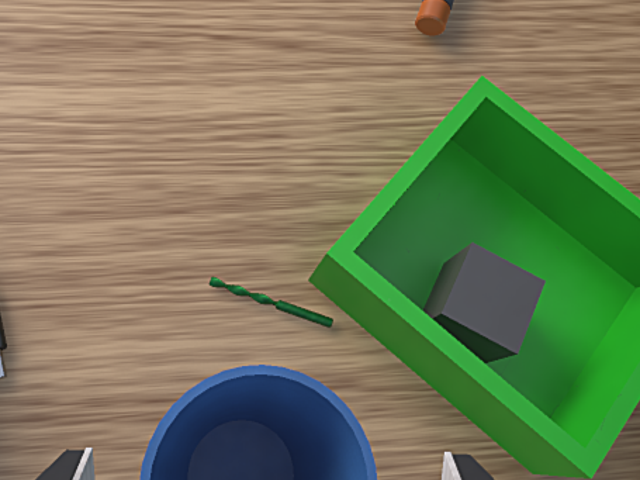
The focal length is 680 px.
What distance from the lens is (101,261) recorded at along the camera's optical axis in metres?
0.31

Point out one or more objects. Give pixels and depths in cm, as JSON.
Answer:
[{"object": "block", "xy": [484, 301], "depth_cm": 29.3}, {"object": "tray", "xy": [547, 231], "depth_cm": 34.9}, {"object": "cup", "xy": [258, 473], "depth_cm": 28.9}]

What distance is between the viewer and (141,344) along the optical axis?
299 mm

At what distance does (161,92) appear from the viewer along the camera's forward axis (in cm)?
33.6

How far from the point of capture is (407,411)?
0.31 metres

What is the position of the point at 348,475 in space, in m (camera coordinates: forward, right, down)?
(0.229, 0.009, 0.078)

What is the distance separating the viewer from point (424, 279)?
32.9 centimetres

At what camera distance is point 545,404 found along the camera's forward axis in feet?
1.06

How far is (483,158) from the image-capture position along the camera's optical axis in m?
0.35

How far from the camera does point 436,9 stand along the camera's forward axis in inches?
14.19
